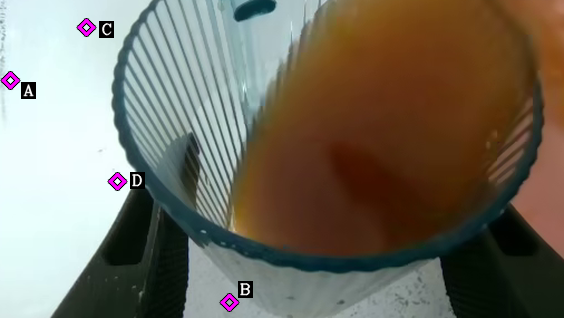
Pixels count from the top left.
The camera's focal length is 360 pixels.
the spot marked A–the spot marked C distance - 0.068 m.
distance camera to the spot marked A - 0.239 m.
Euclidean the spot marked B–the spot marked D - 0.211 m.
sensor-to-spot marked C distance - 0.225 m.
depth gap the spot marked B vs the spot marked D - 0.092 m.
